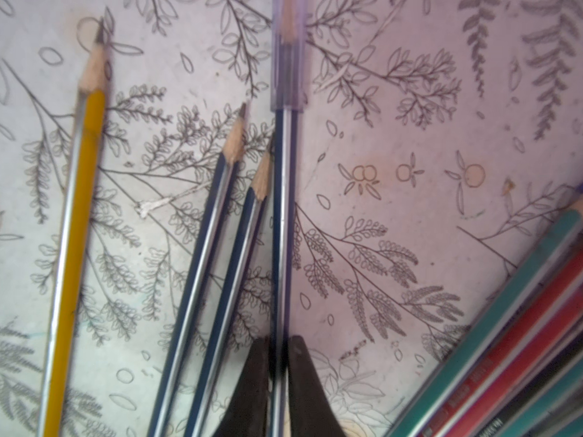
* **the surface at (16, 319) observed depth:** 3 in
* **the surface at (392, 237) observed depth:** 4 in
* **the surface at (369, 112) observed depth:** 3 in
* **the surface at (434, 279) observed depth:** 4 in
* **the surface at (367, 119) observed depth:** 3 in
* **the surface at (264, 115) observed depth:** 3 in
